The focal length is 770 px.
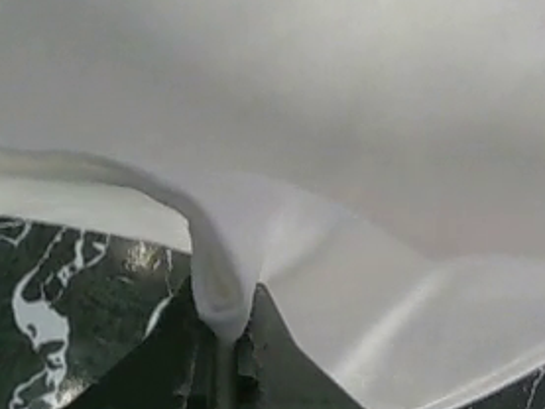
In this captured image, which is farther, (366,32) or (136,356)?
(366,32)

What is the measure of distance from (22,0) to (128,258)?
0.098 metres

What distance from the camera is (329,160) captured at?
0.285 m

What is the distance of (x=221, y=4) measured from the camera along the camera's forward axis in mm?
231

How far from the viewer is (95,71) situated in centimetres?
22.3

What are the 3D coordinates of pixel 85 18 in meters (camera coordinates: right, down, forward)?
(-0.053, -0.052, 0.213)

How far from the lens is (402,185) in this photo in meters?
0.311

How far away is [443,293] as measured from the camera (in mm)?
319

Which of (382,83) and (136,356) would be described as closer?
(136,356)

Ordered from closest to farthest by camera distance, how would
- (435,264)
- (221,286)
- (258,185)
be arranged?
(221,286) < (258,185) < (435,264)

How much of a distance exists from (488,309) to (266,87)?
0.512 feet

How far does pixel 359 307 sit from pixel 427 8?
111 millimetres

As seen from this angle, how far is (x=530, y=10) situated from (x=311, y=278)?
0.434ft

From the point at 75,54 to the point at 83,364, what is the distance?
0.121 m

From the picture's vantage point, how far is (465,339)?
1.113 feet

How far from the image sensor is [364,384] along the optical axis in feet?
1.011

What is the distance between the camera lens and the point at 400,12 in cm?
26.4

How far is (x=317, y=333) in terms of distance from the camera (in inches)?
11.01

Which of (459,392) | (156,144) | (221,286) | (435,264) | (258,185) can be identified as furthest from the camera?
(459,392)

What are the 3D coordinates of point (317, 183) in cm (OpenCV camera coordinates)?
(1.7, -0.8, 28.7)

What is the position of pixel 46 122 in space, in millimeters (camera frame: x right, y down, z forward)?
(-67, -24, 223)

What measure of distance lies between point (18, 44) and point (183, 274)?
10.9 cm

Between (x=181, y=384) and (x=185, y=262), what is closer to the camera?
(x=181, y=384)
